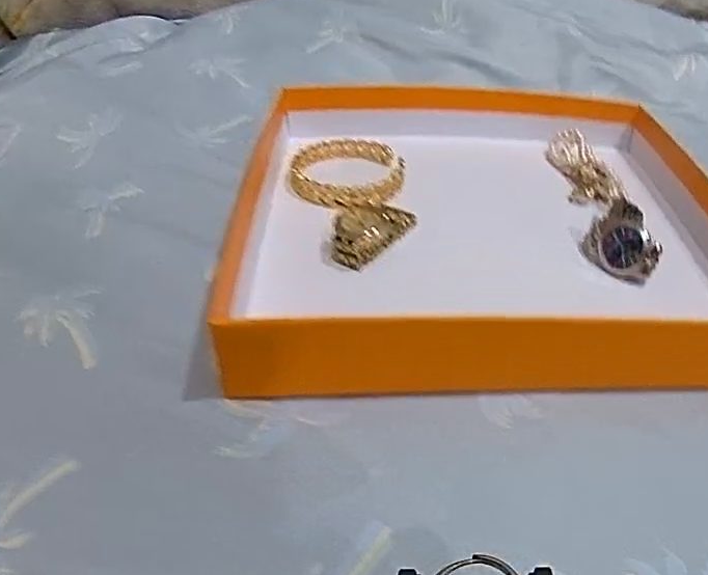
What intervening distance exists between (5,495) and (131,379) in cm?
5.9

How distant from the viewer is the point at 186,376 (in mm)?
208

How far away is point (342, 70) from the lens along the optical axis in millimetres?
424

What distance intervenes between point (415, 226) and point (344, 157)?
7.0 cm

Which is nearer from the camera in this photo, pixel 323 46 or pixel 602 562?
pixel 602 562

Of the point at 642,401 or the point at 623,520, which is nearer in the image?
the point at 623,520

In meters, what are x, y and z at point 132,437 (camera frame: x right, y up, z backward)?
(-0.070, -0.043, -0.187)

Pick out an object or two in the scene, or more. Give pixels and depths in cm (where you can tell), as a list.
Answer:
- orange tray (515, 360): 18.8 cm
- watch (624, 243): 24.7 cm
- gold bangle (349, 170)

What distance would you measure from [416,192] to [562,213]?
0.228 ft

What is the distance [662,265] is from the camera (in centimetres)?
25.9

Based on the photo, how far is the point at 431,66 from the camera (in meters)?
0.423

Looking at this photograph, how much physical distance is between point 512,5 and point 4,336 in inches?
16.11

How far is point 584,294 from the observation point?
0.241 metres

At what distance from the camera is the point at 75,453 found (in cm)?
18.3

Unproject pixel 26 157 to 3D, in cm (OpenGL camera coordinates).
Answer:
(-20.6, 9.0, -35.9)

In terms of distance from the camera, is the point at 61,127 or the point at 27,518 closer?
the point at 27,518

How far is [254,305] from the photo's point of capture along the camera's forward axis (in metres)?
0.236

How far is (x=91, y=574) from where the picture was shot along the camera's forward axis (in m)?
0.149
